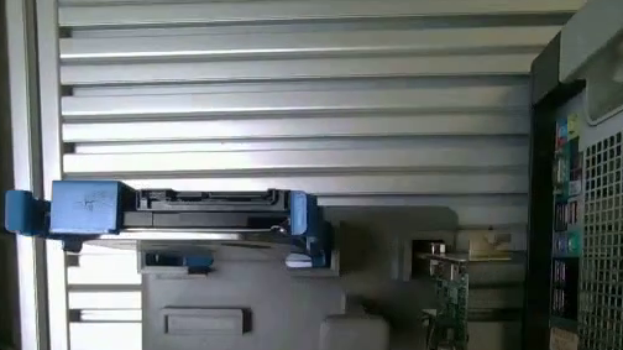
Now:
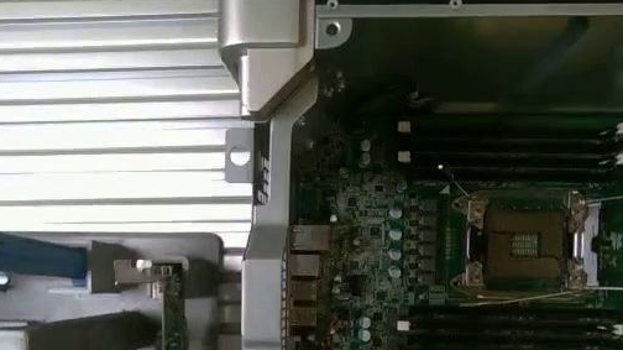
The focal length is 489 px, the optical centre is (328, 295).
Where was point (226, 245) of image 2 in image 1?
[460, 220]
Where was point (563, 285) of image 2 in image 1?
out of view
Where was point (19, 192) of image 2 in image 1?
[221, 160]
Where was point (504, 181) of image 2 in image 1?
out of view
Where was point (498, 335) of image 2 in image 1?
out of view
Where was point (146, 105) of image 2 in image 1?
[374, 61]
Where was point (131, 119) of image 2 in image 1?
[356, 76]
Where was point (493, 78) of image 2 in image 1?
out of view
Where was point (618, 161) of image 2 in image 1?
out of view
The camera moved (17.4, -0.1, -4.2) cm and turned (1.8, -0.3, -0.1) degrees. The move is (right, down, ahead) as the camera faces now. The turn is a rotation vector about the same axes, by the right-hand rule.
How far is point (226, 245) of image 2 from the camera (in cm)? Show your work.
Match in image 1: (460, 220)
Lens distortion: small
Corrected for the turn = (460, 220) rotated by (-1.8, 0.3, 0.1) degrees = (462, 236)
Shift in x = 462 − 226 = 236 px
Pixels from centre = 462 − 328 = 134 px
Depth = (focal length × move right − pixels from centre × move ahead) / shift = (489 × 17.4 − 134 × (-4.2)) / 236 = (8508.6 − (-562.8)) / 236 = 9071.4 / 236 = 38.4 cm
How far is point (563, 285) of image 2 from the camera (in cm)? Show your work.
Match in image 1: out of view, so can't triangulate
Depth ≈ 34.3 cm
